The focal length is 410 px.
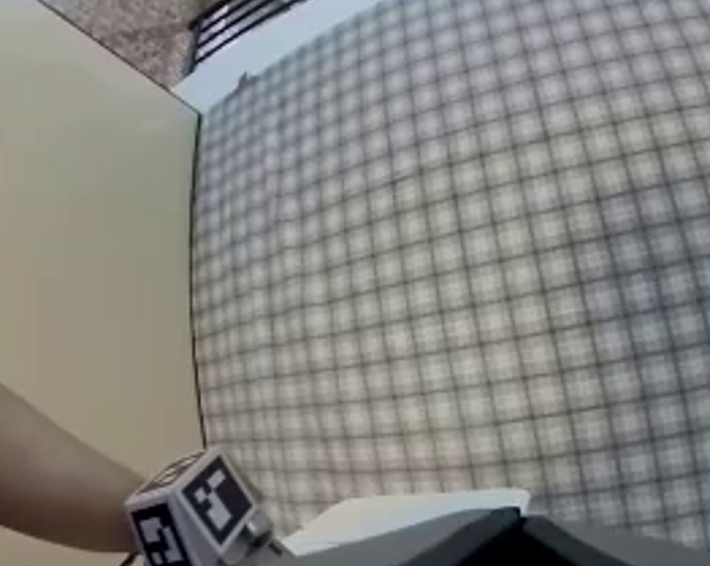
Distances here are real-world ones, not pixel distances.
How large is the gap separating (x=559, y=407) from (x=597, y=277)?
0.889 ft

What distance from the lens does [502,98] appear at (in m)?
0.864

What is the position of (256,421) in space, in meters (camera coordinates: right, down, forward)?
(-0.291, 0.377, 1.187)

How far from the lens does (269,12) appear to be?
2856 millimetres

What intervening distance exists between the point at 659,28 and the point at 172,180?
5.003ft

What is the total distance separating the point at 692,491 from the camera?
0.514 m

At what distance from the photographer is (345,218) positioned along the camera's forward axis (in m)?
1.065

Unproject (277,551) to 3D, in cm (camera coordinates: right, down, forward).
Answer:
(-8.6, 23.6, 35.1)

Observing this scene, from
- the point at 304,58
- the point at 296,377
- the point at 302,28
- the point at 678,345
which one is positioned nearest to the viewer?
the point at 678,345

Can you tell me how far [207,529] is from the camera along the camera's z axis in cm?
29.0

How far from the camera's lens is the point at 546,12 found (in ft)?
2.768

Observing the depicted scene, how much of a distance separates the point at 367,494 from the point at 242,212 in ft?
2.909

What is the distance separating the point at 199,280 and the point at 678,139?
143.0 centimetres

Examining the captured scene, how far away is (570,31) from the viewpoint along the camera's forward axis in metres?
0.800

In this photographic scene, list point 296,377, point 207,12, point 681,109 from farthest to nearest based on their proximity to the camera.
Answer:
point 207,12 > point 296,377 > point 681,109

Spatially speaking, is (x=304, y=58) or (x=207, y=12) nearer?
(x=304, y=58)

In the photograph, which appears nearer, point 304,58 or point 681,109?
point 681,109

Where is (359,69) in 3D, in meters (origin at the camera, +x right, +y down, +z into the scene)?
(-0.020, -0.595, 1.135)

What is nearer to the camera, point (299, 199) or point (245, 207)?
point (299, 199)

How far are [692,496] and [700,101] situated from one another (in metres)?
0.832

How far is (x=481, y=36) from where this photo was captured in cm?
93.0

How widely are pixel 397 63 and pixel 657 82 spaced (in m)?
0.663

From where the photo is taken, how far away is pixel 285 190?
1.221m
